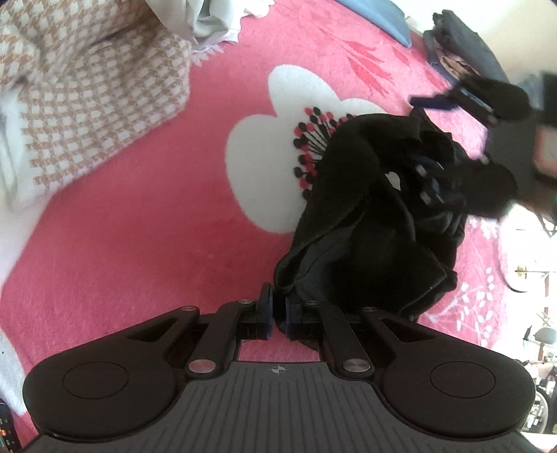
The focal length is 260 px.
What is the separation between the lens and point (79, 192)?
0.16m

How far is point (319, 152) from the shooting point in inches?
9.70

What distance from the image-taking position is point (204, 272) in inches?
7.33

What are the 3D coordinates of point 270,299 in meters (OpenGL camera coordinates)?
(-0.004, -0.033, -0.115)

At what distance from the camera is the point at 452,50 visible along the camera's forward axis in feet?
1.20

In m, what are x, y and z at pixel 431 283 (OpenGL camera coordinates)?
(0.115, -0.042, -0.170)

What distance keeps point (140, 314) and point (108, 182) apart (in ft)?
0.35

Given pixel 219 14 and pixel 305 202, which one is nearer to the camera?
pixel 219 14

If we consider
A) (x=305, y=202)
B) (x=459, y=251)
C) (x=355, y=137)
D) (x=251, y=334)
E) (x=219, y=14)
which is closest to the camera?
(x=251, y=334)

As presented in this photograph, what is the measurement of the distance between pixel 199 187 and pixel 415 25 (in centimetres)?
79.5

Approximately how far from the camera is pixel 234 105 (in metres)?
0.23

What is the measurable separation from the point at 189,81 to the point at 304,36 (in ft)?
0.64

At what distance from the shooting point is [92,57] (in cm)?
12.9

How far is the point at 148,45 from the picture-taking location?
0.15 m

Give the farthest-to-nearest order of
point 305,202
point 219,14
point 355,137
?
point 305,202, point 355,137, point 219,14

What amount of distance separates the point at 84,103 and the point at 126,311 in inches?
6.52

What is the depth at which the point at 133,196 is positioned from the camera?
177mm

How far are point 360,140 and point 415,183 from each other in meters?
0.07

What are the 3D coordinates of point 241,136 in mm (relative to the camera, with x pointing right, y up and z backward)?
(-34, 82, -220)

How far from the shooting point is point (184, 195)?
0.19 m

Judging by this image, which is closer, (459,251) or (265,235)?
(265,235)

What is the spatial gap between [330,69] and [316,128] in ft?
0.37

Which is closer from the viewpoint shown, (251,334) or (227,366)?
(227,366)
